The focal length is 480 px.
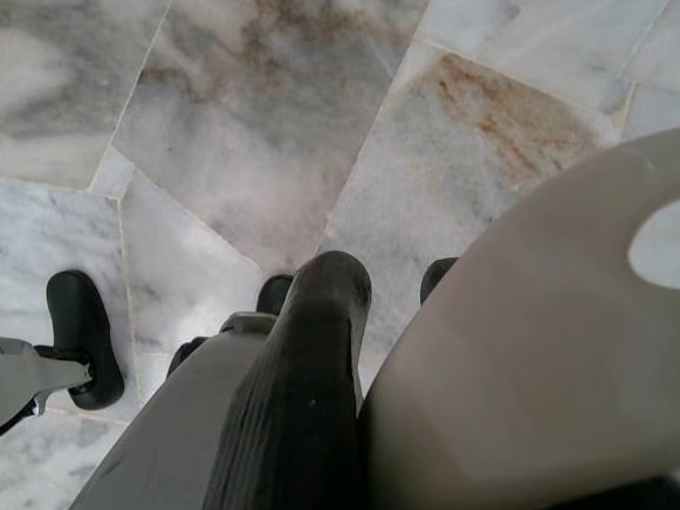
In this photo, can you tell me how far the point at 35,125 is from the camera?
0.612m

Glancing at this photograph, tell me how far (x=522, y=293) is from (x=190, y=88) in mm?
612

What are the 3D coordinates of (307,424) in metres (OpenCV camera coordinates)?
(-0.005, 0.027, 0.076)

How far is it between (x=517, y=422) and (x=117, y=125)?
2.154ft

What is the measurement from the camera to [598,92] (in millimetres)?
612

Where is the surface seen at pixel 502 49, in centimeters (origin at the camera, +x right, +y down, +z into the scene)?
(21.0, -26.5, 60.6)

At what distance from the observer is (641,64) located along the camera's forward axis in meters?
0.608

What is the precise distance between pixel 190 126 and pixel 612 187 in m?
0.576

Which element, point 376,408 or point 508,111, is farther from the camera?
point 508,111

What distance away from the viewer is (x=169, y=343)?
0.639 meters

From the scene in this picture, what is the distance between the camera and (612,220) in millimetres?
114

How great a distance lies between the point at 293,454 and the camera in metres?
0.071

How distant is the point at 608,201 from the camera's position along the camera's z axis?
4.76 inches

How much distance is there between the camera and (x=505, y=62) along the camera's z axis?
607mm

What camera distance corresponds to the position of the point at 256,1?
598mm

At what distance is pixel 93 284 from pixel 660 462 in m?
0.677

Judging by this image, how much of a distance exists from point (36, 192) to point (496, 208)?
615 millimetres

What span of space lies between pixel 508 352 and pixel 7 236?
2.385 ft

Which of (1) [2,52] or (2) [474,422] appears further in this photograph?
(1) [2,52]

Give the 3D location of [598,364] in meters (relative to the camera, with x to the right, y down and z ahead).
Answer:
(0.043, 0.018, 0.080)
